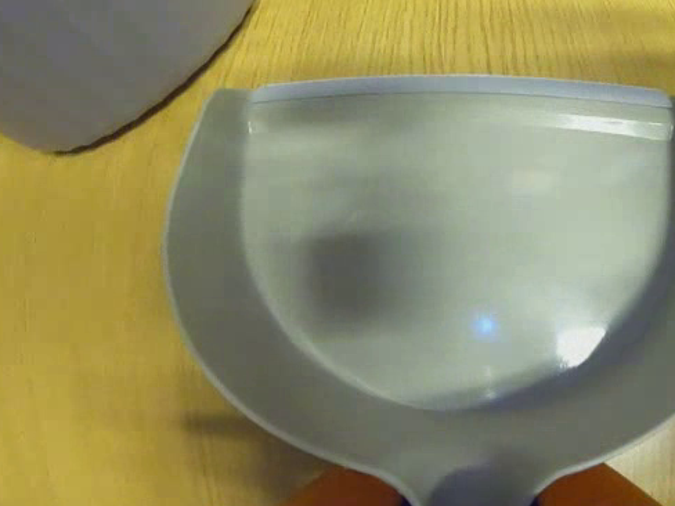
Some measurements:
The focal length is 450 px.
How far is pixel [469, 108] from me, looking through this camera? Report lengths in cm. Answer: About 15.9 cm
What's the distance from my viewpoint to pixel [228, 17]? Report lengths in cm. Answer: About 20.2 cm
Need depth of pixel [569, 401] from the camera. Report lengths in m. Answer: About 0.120 m
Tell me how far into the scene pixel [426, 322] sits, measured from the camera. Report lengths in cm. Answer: About 15.2 cm
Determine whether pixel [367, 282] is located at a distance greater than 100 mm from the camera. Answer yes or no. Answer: Yes
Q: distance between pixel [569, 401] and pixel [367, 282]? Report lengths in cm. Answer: About 8.5 cm
